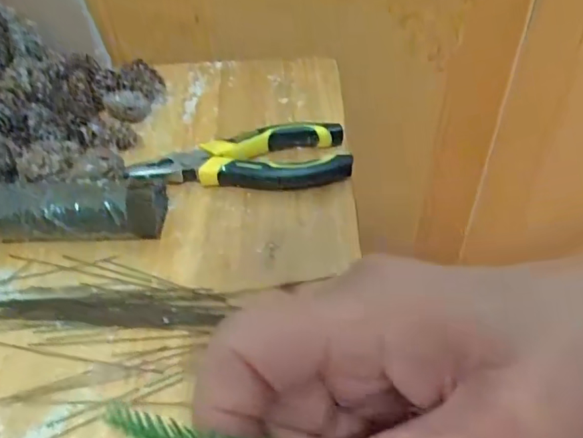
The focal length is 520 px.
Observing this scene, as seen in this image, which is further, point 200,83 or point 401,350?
point 200,83

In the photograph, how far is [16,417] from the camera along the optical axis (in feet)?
0.756

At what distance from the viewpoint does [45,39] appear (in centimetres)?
41.0

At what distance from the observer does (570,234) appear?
2.376 feet

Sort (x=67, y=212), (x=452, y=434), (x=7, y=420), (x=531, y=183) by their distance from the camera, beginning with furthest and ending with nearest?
(x=531, y=183)
(x=67, y=212)
(x=7, y=420)
(x=452, y=434)

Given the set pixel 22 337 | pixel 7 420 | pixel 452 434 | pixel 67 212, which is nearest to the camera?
pixel 452 434

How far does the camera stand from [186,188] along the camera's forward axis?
337 millimetres

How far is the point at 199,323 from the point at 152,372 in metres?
0.033

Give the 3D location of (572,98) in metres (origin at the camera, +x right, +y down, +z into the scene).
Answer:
(0.316, -0.135, 0.579)

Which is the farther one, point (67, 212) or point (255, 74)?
point (255, 74)

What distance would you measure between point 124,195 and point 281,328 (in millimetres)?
194

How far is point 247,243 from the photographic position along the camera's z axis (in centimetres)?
29.6

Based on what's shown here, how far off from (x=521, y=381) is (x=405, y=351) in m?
0.026

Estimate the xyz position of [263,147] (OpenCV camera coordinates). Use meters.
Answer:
(-0.019, -0.048, 0.349)

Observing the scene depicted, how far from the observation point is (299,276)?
11.09 inches

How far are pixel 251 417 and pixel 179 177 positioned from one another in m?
0.222

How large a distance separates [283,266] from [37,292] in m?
0.134

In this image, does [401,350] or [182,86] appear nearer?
[401,350]

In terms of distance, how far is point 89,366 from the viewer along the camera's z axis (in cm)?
24.6

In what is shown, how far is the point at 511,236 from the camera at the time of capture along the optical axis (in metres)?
0.745

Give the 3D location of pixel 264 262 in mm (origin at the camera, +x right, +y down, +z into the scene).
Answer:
(-15, 24, 287)

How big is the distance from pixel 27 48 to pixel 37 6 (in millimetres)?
34

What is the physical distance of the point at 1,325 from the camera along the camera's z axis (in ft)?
0.866
